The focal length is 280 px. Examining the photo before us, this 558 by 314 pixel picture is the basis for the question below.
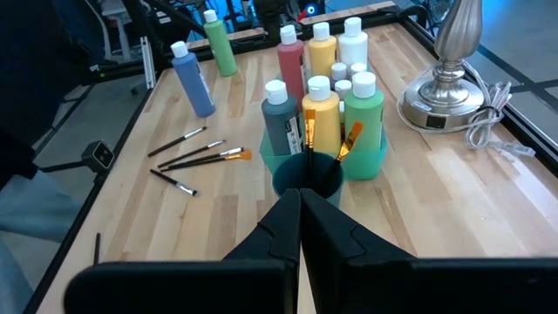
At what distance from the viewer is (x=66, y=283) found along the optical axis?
1.320 ft

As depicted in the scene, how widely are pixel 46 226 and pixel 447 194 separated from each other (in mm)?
1081

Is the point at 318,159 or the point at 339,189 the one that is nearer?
the point at 339,189

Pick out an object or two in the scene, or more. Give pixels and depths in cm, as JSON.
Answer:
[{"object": "lamp", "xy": [456, 74], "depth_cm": 44.9}]

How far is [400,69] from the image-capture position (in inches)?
25.14

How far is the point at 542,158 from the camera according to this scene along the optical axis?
0.40m

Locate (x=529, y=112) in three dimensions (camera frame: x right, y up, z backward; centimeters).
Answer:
(144.2, 24.6, -159.7)

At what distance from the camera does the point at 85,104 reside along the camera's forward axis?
110.78 inches

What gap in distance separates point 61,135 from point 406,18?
9.204 ft

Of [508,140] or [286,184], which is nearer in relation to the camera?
[286,184]

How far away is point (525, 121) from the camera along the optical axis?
0.44 metres

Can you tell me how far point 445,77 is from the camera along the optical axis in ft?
1.50

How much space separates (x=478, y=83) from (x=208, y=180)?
19.87 inches

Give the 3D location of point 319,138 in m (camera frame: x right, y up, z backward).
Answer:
(0.057, 0.023, -0.387)

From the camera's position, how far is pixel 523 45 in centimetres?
208.5

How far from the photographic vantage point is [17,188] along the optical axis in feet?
2.57

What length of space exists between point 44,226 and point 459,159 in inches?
43.73

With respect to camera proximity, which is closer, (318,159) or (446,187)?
(318,159)
